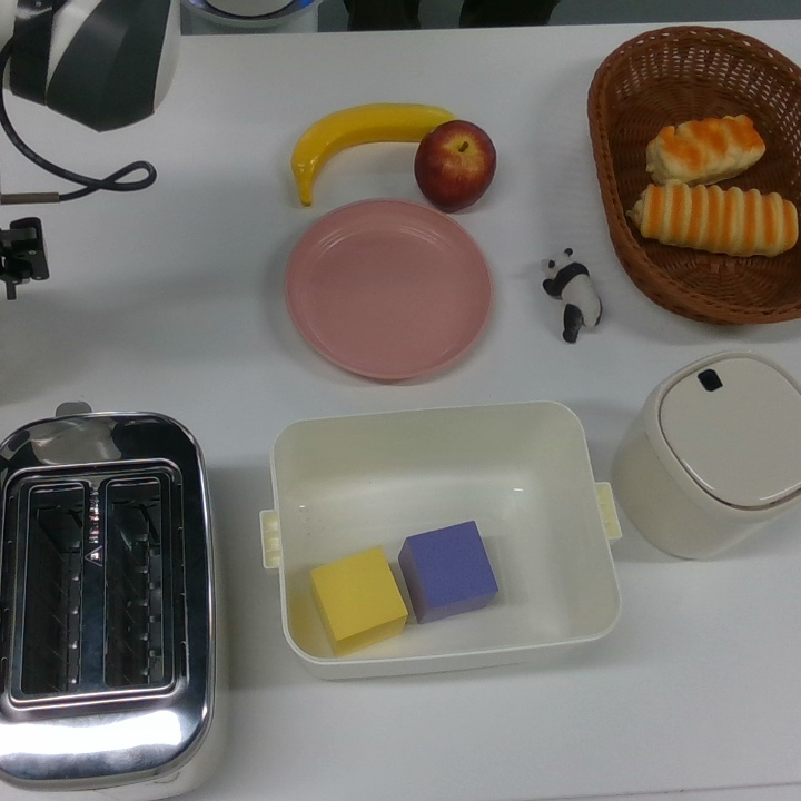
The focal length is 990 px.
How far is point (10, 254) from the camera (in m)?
0.789
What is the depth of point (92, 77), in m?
0.579
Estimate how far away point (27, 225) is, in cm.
74.4
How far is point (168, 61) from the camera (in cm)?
60.0
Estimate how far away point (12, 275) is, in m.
0.783
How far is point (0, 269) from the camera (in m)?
0.767
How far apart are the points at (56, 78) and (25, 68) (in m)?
0.018
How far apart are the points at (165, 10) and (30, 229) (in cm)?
22.5
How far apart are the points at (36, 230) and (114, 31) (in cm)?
21.9
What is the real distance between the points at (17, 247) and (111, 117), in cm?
19.0
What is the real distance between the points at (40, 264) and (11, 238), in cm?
3.5
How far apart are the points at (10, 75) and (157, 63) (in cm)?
8.7
